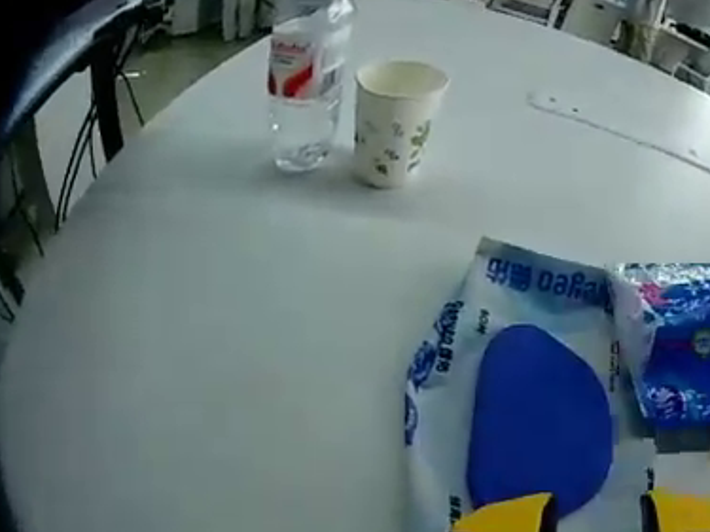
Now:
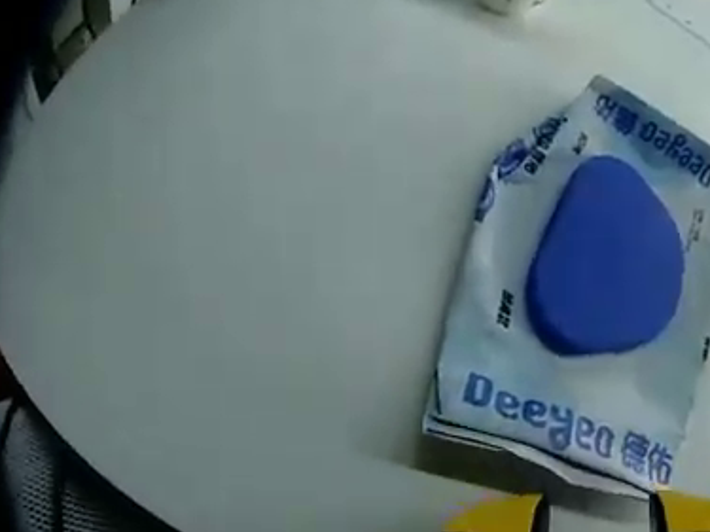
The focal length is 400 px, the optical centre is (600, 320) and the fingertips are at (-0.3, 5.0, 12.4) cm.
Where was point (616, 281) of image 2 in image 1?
[546, 454]
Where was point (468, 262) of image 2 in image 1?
[412, 489]
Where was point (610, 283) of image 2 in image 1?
[541, 458]
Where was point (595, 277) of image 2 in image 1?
[525, 458]
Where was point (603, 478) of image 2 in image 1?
out of view
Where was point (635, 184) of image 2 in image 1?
[544, 344]
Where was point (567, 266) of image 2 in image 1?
[497, 457]
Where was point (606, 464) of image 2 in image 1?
out of view
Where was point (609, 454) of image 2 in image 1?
out of view
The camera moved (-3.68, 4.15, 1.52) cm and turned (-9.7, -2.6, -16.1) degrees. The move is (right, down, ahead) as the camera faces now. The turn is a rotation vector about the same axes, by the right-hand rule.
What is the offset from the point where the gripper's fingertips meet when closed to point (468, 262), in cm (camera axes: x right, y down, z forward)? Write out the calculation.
In image 1: (412, 489)
Lens distortion: too large to triangulate
Estimated depth: about 14.4 cm
Right of the camera: about -5.0 cm
Down from the camera: about -2.2 cm
From the fingertips = (right, down, depth) - fingertips = (-5.0, -2.2, 14.4) - (-0.3, 5.0, 12.4) = (-4.7, -7.2, 2.0) cm
Between the fingers? no
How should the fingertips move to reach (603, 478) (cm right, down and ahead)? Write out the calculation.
In image 1: out of view, so can't triangulate
Estimated depth: about 13.4 cm
Right of the camera: about 0.1 cm
Down from the camera: about 5.6 cm
From the fingertips = (right, down, depth) - fingertips = (0.1, 5.6, 13.4) - (-0.3, 5.0, 12.4) = (0.4, 0.6, 1.0) cm
Between the fingers? maybe
